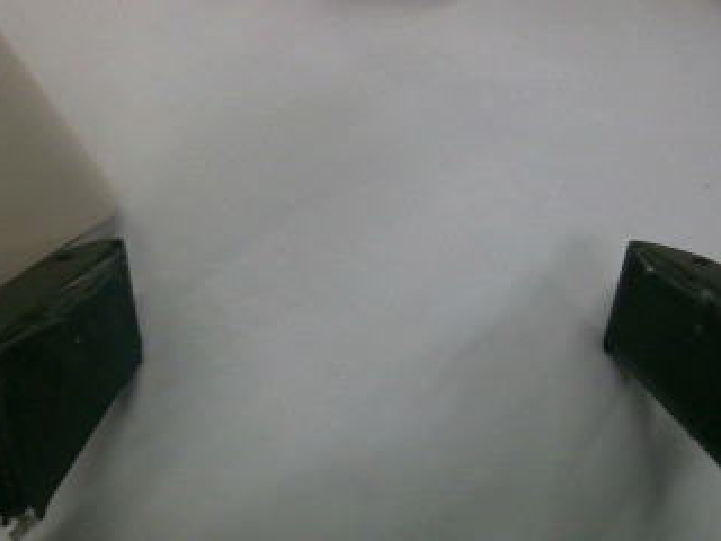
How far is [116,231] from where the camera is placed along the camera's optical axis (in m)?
0.09

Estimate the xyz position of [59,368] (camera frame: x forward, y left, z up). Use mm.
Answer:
(64, 41, -13)

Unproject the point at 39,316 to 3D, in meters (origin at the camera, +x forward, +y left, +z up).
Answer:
(0.059, 0.040, -0.006)

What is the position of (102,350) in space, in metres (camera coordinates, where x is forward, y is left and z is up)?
(0.076, 0.041, -0.013)

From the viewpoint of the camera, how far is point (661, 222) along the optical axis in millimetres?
101

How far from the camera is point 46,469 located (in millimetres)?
63

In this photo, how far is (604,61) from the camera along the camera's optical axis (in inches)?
5.76

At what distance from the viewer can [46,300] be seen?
2.40 inches

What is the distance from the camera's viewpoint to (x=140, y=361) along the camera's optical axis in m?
0.08

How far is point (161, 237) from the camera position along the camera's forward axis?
8.8cm

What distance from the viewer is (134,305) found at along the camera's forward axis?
0.08 m

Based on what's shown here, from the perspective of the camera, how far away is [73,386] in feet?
0.22
